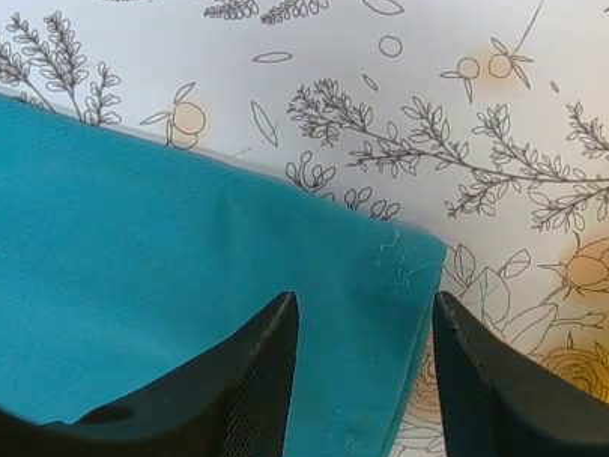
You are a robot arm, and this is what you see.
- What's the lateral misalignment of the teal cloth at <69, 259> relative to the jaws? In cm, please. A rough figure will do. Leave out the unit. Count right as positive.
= -9
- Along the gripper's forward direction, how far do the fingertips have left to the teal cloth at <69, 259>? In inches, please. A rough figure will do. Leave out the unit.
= 1
